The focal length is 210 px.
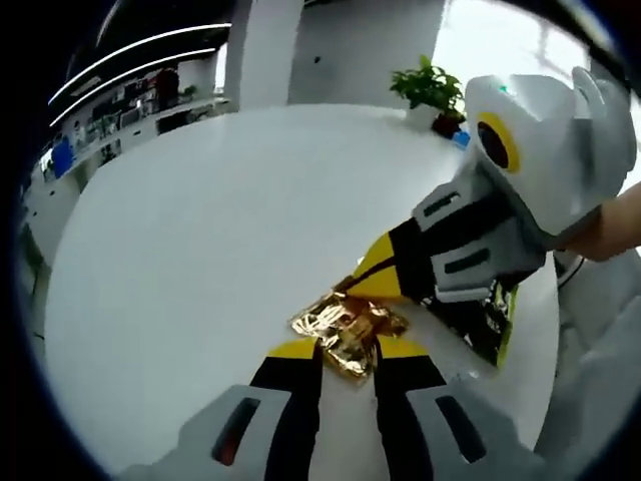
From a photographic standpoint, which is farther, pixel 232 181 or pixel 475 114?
pixel 232 181

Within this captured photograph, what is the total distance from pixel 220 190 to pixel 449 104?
1001mm

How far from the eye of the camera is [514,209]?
0.273 ft

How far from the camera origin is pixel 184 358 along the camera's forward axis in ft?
0.33

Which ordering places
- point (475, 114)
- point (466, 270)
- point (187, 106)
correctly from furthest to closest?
1. point (187, 106)
2. point (466, 270)
3. point (475, 114)

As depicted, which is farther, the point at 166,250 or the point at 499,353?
the point at 166,250

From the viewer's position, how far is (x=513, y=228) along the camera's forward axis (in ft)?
0.27

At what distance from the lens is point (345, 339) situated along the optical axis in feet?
0.44

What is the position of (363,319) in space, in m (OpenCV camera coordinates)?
(0.016, 0.052, 0.146)

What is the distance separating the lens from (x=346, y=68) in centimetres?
204.5

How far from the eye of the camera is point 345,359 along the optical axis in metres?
0.12

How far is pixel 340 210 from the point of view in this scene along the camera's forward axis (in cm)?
23.9

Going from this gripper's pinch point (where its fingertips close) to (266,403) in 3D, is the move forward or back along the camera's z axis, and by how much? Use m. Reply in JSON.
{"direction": "back", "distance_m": 0.073}

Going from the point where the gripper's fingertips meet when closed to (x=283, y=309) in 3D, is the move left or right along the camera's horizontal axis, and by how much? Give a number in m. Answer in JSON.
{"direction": "left", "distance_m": 0.039}

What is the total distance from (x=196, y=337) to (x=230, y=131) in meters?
0.56

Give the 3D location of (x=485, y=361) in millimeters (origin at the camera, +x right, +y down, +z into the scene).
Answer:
(116, 92, 124)

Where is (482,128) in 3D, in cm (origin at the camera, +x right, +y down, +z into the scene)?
(5.5, -4.6, 6.0)

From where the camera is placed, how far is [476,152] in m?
0.10

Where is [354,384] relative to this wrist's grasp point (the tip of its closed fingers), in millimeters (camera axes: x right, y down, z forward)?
(10, 35, -12)

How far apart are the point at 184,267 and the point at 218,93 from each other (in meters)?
3.92

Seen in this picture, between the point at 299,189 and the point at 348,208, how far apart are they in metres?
0.07

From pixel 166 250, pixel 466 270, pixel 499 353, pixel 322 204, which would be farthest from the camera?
pixel 322 204

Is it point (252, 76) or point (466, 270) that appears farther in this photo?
point (252, 76)

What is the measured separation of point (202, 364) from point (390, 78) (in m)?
2.82

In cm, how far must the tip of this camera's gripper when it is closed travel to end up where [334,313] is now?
2.3

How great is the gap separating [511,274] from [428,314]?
0.280ft

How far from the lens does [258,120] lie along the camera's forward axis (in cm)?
57.8
